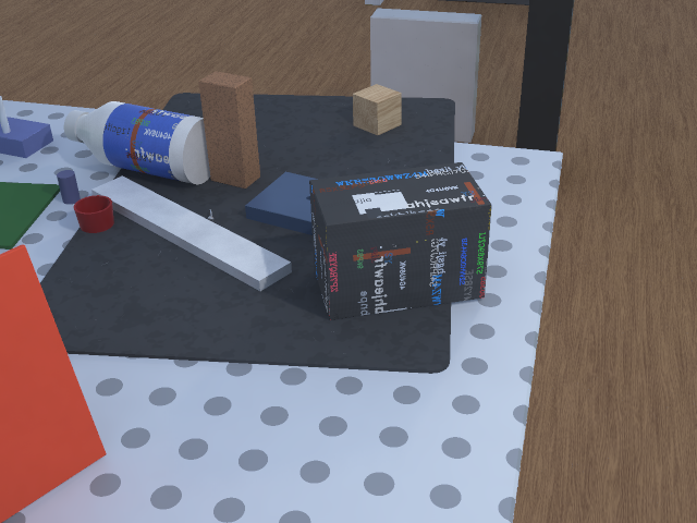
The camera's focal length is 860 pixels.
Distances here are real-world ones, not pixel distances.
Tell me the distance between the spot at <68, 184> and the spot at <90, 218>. approximately 6.6cm
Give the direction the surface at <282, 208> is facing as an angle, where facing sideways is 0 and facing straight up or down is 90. approximately 88°
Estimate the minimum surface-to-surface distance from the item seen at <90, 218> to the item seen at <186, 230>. approximately 0.9cm
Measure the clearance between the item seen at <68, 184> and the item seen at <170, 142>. approximately 3.7cm
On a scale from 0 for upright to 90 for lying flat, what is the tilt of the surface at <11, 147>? approximately 0°
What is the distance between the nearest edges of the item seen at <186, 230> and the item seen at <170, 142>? approximately 1.2cm
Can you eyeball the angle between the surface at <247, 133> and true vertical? approximately 0°
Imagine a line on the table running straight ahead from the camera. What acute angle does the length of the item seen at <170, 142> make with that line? approximately 64°
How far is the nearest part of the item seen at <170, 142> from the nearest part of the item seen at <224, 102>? approximately 0.4cm
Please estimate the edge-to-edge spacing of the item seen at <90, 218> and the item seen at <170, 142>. approximately 5.7cm
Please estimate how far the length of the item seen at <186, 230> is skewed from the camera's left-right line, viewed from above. approximately 42°
